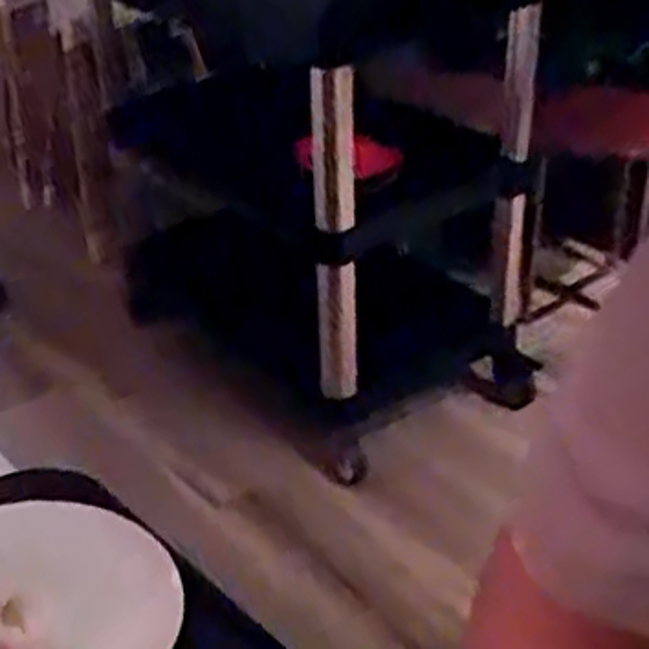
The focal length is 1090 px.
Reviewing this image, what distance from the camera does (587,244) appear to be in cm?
279.4

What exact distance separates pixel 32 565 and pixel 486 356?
1.675 meters

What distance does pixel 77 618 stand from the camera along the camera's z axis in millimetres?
723

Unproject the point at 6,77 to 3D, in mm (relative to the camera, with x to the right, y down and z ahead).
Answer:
(-541, -423, 1843)

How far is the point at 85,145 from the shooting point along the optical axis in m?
2.086

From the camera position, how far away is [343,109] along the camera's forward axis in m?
1.831

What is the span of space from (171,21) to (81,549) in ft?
5.421

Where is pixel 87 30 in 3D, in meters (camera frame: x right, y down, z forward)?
(-0.482, -0.598, 2.226)

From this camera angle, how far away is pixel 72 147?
204.8 cm

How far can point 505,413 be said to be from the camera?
7.824 feet

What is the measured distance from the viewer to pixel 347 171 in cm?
191.0

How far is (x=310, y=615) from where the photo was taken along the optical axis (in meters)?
2.188

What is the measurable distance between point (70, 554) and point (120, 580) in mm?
49

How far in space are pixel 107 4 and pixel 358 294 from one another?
29.47 inches

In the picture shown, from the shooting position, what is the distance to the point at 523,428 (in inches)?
95.09

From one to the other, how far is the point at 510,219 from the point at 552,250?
41.8 cm

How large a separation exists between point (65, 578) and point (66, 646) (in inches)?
2.41

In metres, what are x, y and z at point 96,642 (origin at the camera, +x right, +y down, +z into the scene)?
(-0.151, 0.213, 0.707)
